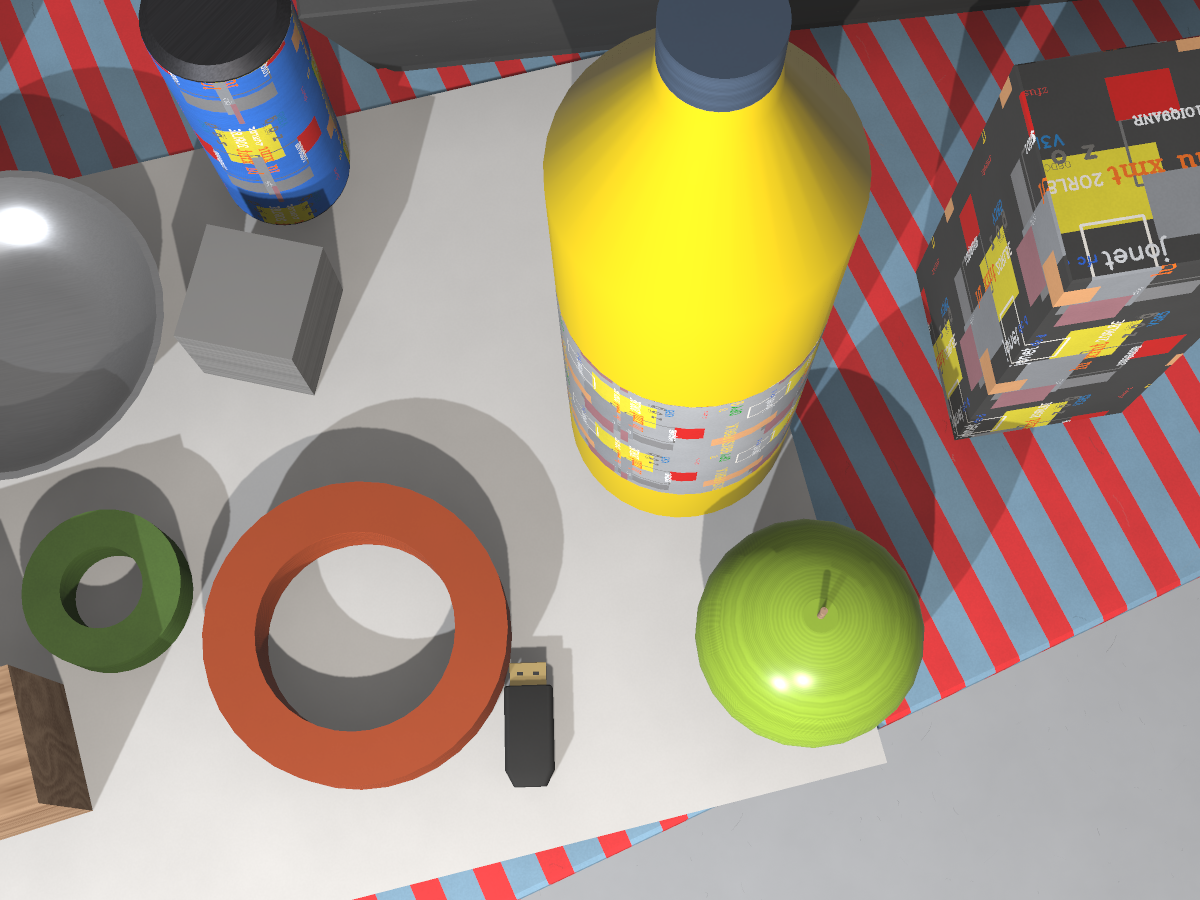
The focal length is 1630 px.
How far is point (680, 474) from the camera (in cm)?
58.2
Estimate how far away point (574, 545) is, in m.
0.65
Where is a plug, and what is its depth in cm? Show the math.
Pixel: (529, 726)
Endpoints: (527, 662), (530, 786)
Span in pixels = √((530 - 527)² + (786 - 662)²) = 124 px
Actual span ≈ 4.7 cm
Distance from the camera = focal length · actual span / span in pixels = 1630 · 4.7 / 124 = 61.8 cm
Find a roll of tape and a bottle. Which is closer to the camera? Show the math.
Roll of tape: pixel (64, 575), depth ≈ 63.0 cm
Bottle: pixel (698, 247), depth ≈ 40.7 cm
Depths: 40.7 < 63.0
Closer to the camera: bottle
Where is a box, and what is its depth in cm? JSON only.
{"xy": [1071, 241], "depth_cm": 48.9}
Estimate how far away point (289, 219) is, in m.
0.68
